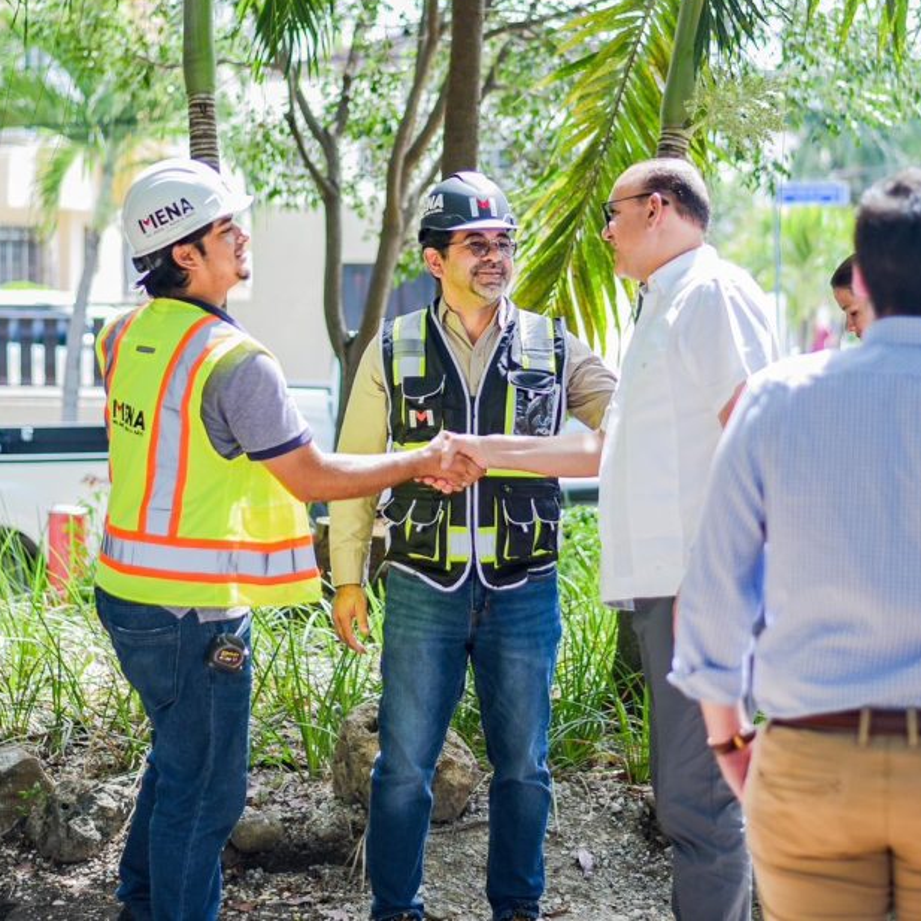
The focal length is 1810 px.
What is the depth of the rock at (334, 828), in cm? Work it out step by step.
Edge pixels: (350, 807), (326, 862)
Real size ≈ 17.4 cm
Size in the image = √((350 − 326)² + (862 − 807)²) = 60 px
Distance from the camera = focal length × real size ÷ size in the image = 1810 × 17.4 ÷ 60 = 524.9 cm
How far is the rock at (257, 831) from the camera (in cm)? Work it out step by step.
Edge pixels: (230, 833), (285, 833)
Real size ≈ 16.0 cm
Size in the image = 285 − 230 = 55 px
Distance from the camera = focal length × real size ÷ size in the image = 1810 × 16.0 ÷ 55 = 526.5 cm
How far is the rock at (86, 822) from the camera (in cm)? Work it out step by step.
Edge pixels: (26, 820), (128, 820)
Real size ≈ 30.2 cm
Size in the image = 128 − 26 = 102 px
Distance from the camera = focal length × real size ÷ size in the image = 1810 × 30.2 ÷ 102 = 535.9 cm
